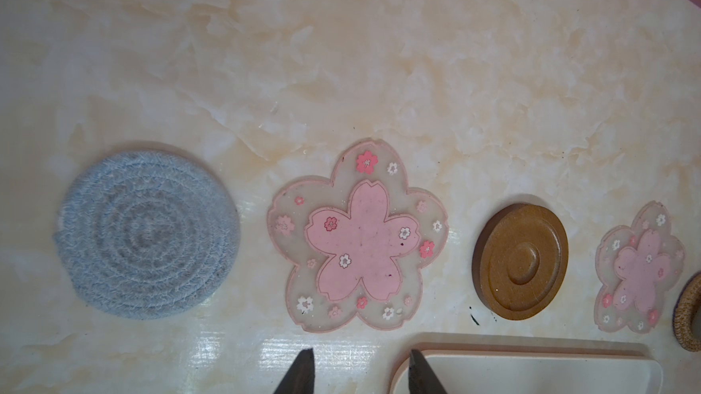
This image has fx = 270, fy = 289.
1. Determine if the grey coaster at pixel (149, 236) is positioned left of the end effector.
yep
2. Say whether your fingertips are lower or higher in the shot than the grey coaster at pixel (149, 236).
The fingertips are lower in the shot.
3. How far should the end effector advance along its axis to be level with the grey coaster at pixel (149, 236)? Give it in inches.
Something like 4 inches.
